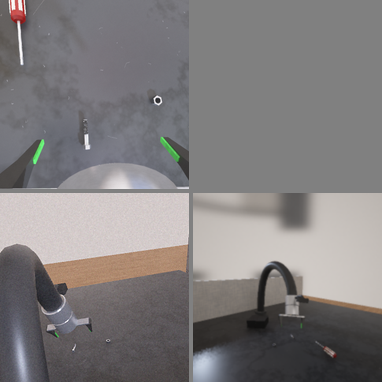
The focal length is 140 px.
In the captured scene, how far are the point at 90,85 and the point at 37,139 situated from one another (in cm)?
9.8

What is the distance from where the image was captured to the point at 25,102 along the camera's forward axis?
16.8 cm

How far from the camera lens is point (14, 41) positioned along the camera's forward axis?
0.173 m

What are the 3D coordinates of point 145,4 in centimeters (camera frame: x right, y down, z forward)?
(8.4, -15.1, 23.3)

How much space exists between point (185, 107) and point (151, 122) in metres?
0.066

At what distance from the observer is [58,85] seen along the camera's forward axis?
182 millimetres

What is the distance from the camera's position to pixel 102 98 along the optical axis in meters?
0.195

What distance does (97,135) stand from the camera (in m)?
0.188

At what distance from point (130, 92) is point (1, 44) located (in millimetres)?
189

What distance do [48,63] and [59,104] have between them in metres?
0.058

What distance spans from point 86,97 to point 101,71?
45 millimetres

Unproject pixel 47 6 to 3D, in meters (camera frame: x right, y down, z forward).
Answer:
(-0.068, -0.128, 0.190)

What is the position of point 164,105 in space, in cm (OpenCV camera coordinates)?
(10.6, 1.7, 22.0)

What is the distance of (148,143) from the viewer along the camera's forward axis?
205mm

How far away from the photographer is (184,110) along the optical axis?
0.746ft

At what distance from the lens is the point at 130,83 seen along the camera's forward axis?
20.9 centimetres

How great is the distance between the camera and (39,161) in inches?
6.51
